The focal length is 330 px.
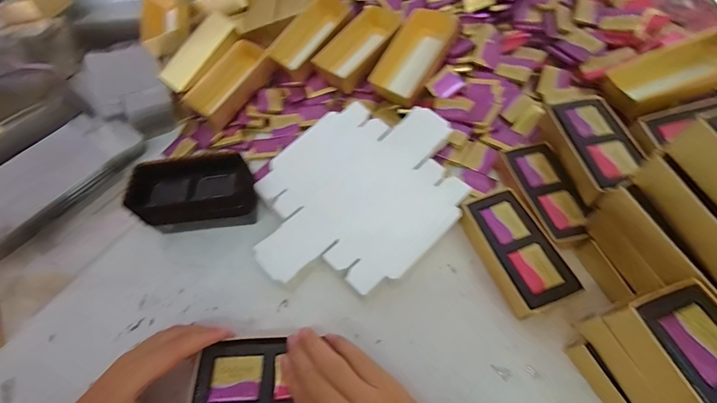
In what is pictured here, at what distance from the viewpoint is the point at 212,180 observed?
35.0cm

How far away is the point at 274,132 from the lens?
0.435 m

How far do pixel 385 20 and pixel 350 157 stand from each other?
0.714ft

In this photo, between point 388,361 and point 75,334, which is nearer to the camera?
point 388,361

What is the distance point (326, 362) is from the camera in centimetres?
23.6

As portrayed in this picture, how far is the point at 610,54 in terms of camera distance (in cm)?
39.5

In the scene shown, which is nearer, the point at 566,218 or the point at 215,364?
the point at 215,364

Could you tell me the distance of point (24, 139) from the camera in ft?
1.315

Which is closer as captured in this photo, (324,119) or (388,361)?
(388,361)

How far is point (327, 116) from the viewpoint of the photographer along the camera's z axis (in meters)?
0.392

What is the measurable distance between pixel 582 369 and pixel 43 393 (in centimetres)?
46.6

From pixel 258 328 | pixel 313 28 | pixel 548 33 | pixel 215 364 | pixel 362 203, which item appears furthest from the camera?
pixel 313 28

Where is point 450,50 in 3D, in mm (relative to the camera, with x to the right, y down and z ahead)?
(120, -197, 429)

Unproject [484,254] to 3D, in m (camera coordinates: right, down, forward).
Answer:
(0.118, 0.050, 0.307)

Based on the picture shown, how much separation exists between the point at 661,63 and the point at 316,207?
42.2 centimetres

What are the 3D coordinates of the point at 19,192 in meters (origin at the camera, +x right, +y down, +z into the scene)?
(-0.389, -0.010, 0.377)

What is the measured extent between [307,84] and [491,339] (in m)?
0.375

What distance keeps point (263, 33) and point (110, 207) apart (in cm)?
30.7

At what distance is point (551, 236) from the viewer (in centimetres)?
30.6

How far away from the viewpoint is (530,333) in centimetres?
28.8

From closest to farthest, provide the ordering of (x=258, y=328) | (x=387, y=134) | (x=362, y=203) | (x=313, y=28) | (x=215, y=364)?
(x=215, y=364), (x=258, y=328), (x=362, y=203), (x=387, y=134), (x=313, y=28)

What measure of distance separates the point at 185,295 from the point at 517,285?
12.40 inches

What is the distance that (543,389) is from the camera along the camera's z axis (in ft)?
0.875
